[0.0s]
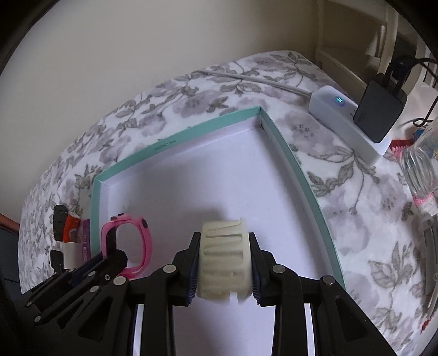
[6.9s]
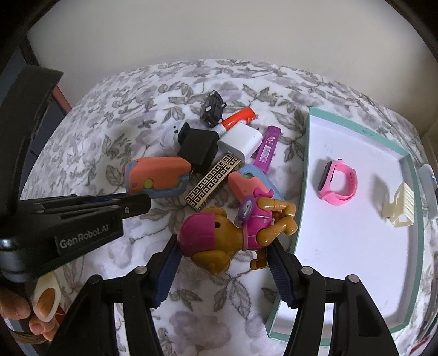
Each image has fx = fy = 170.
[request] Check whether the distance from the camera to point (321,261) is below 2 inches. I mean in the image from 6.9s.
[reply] nope
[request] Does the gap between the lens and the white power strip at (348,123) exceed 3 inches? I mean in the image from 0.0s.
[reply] yep
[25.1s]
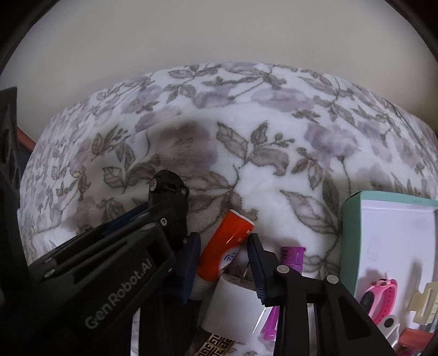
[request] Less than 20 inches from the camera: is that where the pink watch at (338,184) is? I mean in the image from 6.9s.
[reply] yep
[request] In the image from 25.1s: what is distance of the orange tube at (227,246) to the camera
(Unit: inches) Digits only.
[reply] 4.1
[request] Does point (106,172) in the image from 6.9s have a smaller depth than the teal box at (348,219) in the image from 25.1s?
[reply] nope
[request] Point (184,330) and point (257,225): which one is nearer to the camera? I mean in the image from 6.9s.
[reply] point (257,225)
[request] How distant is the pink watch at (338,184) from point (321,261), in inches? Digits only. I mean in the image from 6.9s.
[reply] 4.0
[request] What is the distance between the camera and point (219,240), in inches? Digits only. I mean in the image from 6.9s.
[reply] 3.7
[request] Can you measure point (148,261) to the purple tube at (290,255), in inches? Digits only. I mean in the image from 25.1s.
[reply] 3.8
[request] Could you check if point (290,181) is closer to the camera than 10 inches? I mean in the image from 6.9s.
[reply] yep
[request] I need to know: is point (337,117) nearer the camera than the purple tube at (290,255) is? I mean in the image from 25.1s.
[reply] nope
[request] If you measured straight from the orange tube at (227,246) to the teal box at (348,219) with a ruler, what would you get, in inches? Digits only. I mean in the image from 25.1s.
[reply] 3.9
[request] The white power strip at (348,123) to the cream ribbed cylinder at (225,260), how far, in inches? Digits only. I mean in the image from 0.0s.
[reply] 7.4
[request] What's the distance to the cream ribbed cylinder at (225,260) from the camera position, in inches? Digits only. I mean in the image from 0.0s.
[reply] 3.6
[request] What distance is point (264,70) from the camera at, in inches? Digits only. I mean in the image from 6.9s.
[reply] 12.3
